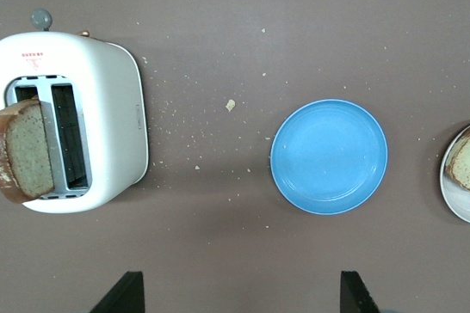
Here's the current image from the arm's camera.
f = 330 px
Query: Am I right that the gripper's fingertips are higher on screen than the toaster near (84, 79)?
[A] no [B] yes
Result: [A]
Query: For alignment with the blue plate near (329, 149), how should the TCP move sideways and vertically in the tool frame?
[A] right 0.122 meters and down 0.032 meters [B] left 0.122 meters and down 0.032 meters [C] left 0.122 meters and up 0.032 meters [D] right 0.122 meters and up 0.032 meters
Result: [D]
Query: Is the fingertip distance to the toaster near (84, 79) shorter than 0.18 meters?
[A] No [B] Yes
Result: [A]
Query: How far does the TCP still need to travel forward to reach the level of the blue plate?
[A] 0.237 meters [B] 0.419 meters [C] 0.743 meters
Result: [B]
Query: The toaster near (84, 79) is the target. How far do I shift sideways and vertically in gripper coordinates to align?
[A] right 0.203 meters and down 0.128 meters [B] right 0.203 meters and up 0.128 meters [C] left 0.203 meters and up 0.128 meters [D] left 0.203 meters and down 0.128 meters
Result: [C]
